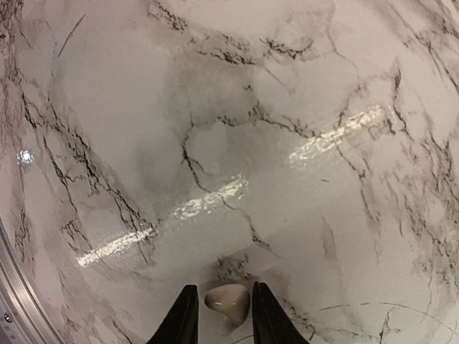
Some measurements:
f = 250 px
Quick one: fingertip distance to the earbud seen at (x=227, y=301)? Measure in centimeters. 0.9 centimeters
